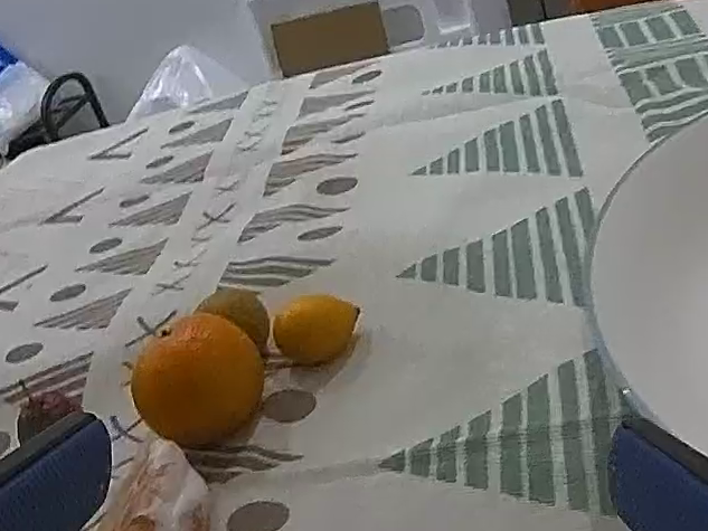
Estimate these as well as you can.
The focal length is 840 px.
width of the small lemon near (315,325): 2.8 cm.
